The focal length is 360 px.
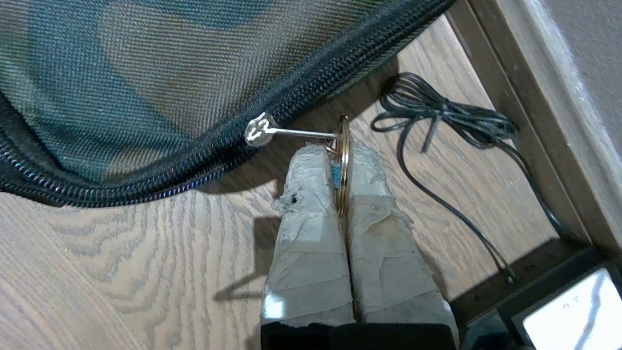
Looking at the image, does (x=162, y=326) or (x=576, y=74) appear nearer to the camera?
(x=576, y=74)

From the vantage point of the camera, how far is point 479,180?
305 mm

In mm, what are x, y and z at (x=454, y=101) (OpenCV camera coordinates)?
(120, -62, 298)

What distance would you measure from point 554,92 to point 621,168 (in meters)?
0.068

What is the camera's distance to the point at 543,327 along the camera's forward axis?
0.268 m

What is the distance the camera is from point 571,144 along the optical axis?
0.257 metres

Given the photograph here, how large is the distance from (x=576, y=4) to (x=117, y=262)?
0.366m

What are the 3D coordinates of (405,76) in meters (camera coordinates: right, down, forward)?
(0.077, -0.080, 0.290)

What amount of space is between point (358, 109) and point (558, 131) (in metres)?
0.149

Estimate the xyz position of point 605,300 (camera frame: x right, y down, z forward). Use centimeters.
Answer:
(22.5, 9.6, 27.1)

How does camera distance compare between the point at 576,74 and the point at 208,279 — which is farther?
the point at 208,279

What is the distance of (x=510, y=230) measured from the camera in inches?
12.37

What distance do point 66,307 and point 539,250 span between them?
1.336ft

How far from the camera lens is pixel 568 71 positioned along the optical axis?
0.232 meters

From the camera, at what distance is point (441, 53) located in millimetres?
290

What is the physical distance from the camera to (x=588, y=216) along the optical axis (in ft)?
0.909

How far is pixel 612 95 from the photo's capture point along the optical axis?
0.219 m

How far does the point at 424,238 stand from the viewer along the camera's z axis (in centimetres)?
31.1

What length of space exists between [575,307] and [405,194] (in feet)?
0.494

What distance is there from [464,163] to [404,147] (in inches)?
2.11

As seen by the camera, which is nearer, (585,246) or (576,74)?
(576,74)
